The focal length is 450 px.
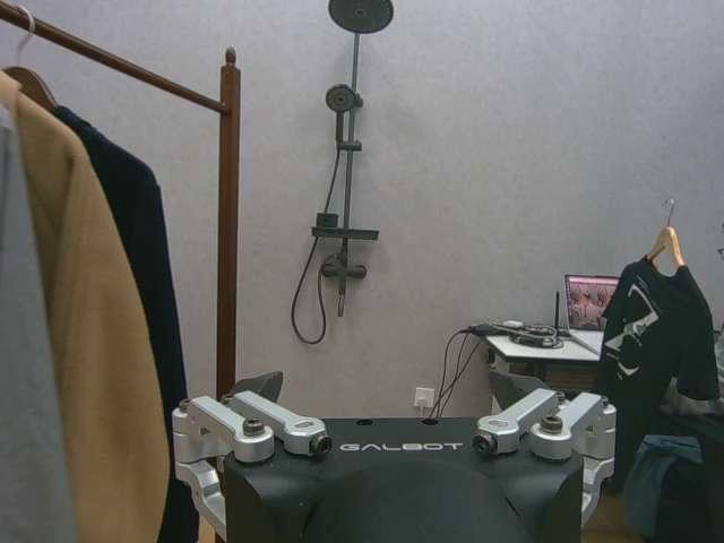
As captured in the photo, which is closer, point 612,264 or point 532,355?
point 532,355

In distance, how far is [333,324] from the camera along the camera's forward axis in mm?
1940

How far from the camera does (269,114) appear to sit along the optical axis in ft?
6.07

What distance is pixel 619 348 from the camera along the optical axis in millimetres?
1194

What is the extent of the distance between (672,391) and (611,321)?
0.23 m

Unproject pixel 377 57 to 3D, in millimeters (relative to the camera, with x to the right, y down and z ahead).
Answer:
(53, -912, 1830)

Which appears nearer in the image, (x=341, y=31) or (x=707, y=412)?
(x=707, y=412)

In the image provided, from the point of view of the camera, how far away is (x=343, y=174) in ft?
6.15

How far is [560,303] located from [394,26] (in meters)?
1.36

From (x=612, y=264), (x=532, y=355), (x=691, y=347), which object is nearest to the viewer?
(x=691, y=347)

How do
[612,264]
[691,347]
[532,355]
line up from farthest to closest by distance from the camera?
[612,264] → [532,355] → [691,347]

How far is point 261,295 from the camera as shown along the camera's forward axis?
6.314ft

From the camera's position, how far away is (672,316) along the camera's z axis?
3.430 feet

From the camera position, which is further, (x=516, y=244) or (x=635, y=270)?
(x=516, y=244)

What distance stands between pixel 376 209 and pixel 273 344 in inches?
28.92

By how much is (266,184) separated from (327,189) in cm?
25.8

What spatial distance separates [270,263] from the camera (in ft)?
6.27

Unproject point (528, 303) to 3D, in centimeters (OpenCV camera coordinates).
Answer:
(71.6, 11.3, 193.7)

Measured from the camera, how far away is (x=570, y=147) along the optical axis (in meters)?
1.87

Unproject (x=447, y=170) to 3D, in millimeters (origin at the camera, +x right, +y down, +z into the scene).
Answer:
(350, -454, 1878)

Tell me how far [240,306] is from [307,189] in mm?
578

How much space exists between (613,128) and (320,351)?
1566mm

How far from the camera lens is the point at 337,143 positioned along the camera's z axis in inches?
70.55
